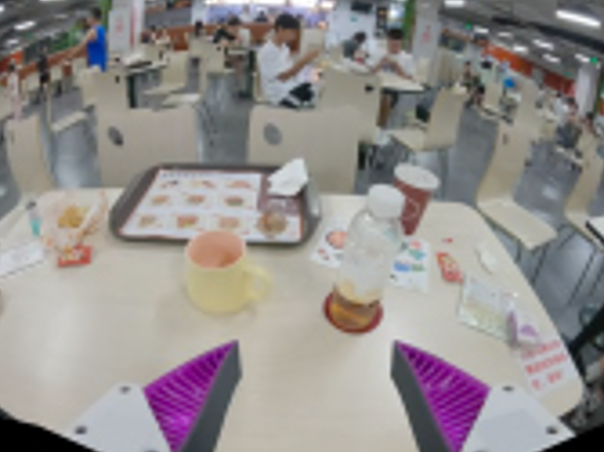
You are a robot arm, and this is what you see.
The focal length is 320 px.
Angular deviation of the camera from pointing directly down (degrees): 53
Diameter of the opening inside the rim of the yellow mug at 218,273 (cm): 8.0
